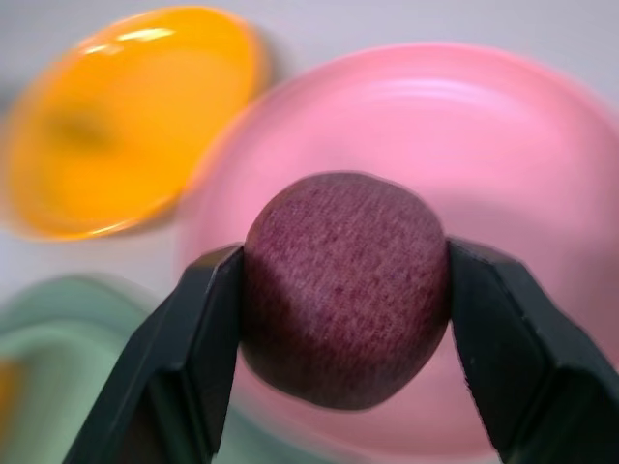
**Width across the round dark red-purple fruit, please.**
Somewhere near 49 mm.

